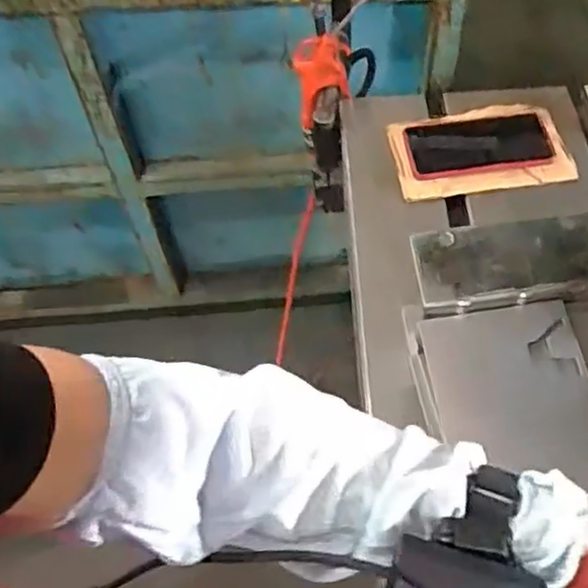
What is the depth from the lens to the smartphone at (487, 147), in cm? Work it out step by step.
Edges: (411, 152), (548, 135)
True size across the view: about 15.9 cm
Apparent size = sqrt((548 - 411)^2 + (152 - 135)^2) = 138 px
Focal length: about 710 px
Depth = focal length * true size / apparent size = 710 * 15.9 / 138 = 81.8 cm
